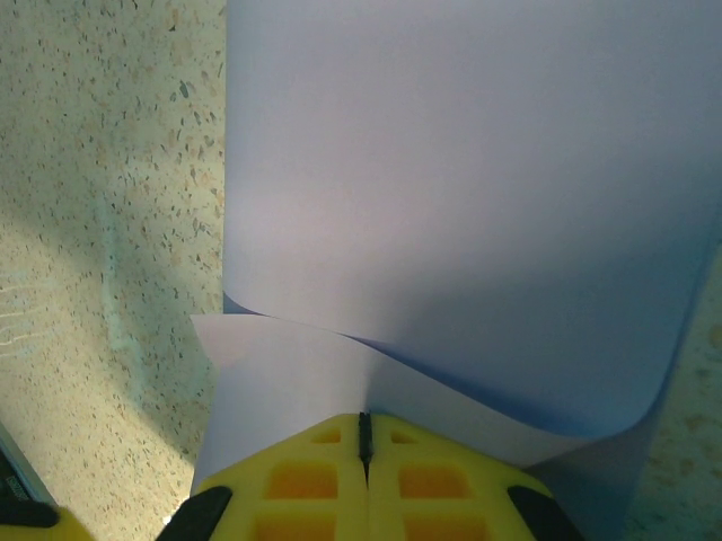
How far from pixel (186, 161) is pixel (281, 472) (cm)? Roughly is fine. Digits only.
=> 9
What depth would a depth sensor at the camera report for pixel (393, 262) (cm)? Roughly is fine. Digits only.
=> 8
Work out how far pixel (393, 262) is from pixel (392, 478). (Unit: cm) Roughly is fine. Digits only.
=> 4
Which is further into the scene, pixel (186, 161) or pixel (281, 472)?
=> pixel (186, 161)
